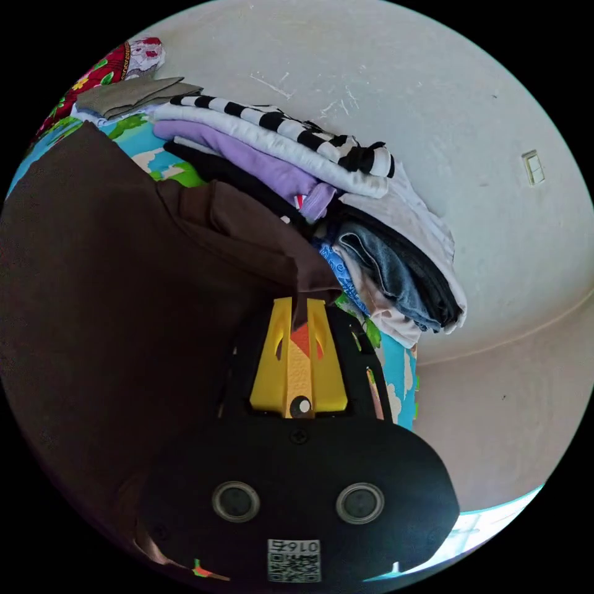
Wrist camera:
Which is at less depth: the point at (349,396) or the stacked clothes seen at (345,204)?
Answer:
point at (349,396)
the depth at the point at (369,260), in millimetres? Just the number.
Answer:
228
Which of the point at (430,360) and the point at (333,399) is at the front, depth-wise?
Answer:
point at (333,399)
Is the point at (391,234) further away from the camera than the point at (390,341)?
Answer:
no
Could you check if the point at (430,346) is closer to the camera than 600 millimeters?
Answer:
no
How much distance lies between the point at (430,346) and the stacked clothes seen at (345,204), point to point, in millimetres? Just the number.
Answer:
1052
Find the real distance, not the image one, between the point at (349,396) and the point at (430,360). Give it in millimetres. Just the number.
Answer:
1327
